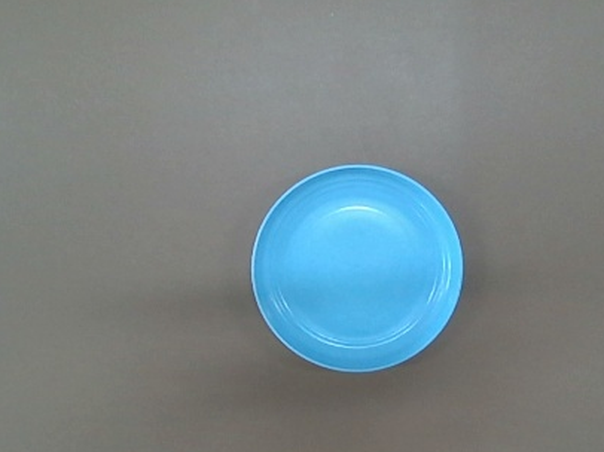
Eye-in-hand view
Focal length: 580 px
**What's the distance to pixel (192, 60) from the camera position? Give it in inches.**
21.5

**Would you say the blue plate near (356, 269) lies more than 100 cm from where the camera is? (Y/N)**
N

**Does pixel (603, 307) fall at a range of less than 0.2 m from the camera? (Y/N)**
N

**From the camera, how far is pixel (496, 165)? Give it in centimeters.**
54.1

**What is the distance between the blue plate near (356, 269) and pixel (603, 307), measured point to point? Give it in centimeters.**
24.8

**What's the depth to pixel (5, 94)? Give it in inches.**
22.0

